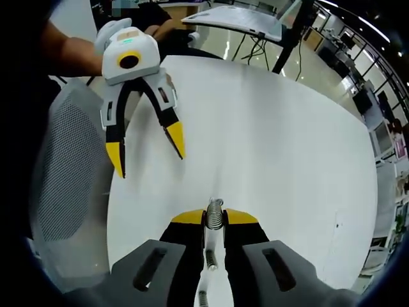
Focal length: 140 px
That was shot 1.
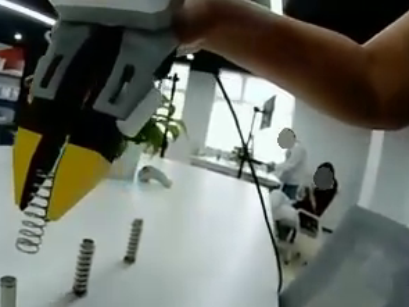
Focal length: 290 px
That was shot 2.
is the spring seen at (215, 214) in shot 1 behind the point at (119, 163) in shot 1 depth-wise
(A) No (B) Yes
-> A
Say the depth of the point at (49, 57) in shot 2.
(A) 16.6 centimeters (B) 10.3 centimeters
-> A
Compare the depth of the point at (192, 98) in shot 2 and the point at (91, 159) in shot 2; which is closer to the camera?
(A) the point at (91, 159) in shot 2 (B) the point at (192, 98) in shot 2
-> A
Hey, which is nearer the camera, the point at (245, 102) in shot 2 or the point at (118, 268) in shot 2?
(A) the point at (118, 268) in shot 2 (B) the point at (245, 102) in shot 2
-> A
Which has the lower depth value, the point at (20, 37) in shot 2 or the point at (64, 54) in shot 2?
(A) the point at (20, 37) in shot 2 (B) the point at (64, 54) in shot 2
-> B
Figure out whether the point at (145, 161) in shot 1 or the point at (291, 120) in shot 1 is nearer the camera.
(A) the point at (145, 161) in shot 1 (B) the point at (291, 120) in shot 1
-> A
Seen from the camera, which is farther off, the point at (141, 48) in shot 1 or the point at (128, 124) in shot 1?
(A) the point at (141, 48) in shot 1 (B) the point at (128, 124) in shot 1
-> B
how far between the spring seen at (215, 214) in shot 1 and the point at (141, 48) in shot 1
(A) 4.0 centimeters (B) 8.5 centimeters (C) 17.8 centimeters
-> C
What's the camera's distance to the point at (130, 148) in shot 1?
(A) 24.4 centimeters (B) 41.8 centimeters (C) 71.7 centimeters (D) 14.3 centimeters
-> A
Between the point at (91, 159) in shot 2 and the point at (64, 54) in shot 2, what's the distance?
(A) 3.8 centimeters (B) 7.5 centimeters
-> B
